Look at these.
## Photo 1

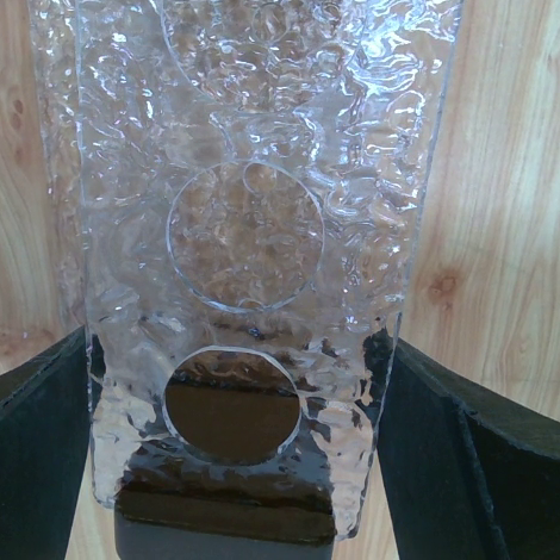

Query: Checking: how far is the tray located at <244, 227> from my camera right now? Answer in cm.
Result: The camera is separated from the tray located at <244, 227> by 11.0cm.
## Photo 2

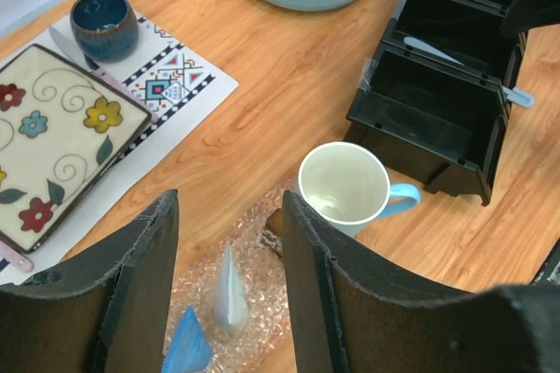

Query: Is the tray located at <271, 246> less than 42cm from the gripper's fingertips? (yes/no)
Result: Yes
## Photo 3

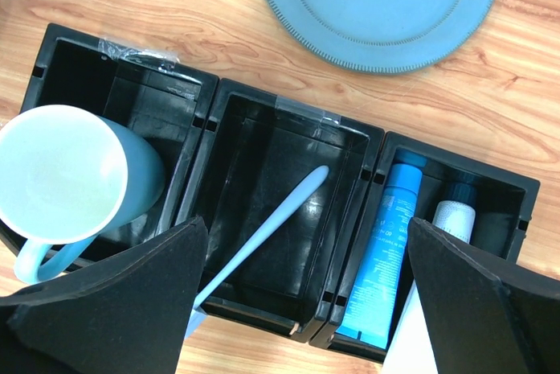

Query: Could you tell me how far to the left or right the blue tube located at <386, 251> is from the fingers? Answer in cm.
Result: The sideways correction needed to align the end effector with the blue tube located at <386, 251> is 3.5cm right.
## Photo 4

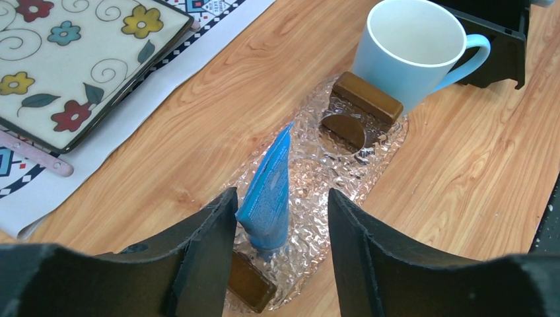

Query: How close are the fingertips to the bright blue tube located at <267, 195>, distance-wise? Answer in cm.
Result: From the fingertips, the distance to the bright blue tube located at <267, 195> comes to 3.1cm.
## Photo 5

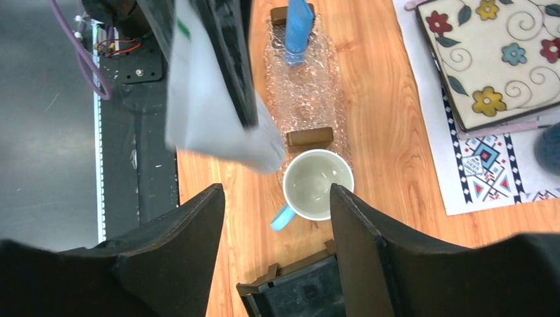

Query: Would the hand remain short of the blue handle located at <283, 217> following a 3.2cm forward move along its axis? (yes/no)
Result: Yes
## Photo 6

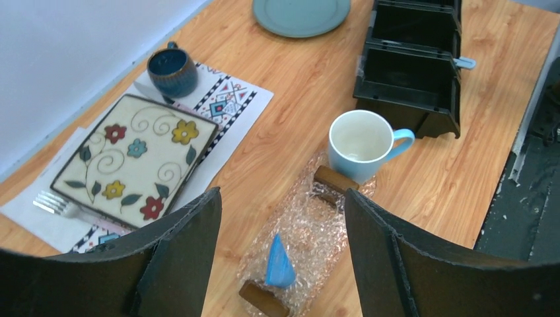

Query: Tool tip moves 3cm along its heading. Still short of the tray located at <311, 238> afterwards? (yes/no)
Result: Yes
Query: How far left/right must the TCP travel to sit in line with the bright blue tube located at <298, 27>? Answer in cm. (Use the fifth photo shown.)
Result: Laterally, the bright blue tube located at <298, 27> lies away from the gripper tips by 3.0cm right.
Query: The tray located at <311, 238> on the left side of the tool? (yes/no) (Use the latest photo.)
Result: No
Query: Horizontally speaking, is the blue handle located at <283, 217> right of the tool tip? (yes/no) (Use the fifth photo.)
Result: Yes
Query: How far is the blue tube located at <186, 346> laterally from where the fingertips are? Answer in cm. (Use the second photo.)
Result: Measured left/right from the fingertips, the blue tube located at <186, 346> sits 3.1cm left.
